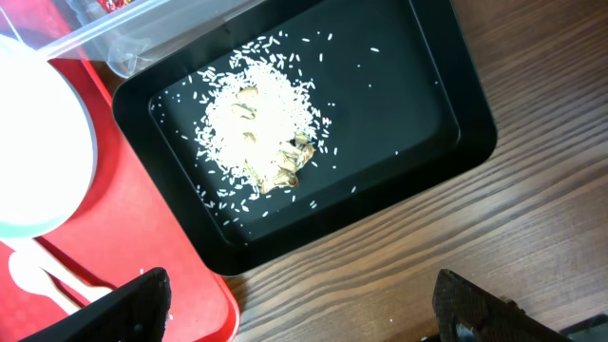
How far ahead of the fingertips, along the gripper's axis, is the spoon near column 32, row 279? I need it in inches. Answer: 6.6 in in the pointing direction.
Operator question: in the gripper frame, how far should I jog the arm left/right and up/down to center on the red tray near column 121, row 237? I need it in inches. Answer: The gripper should go 7.2 in left and 4.7 in down.
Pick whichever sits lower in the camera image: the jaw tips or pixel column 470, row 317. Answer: Pixel column 470, row 317 is lower in the camera image.
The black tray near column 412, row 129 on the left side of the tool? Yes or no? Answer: No.
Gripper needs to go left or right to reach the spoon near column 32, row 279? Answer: Left!
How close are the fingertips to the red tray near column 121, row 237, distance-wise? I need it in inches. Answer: It measures 11.1 in.
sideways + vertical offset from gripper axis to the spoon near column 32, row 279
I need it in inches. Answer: Aligning the claw with the spoon near column 32, row 279 in the end effector's frame takes 11.0 in left and 6.4 in down.
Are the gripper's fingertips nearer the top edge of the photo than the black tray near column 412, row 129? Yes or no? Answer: No.
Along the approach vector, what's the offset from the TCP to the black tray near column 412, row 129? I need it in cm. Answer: Approx. 19.8 cm.
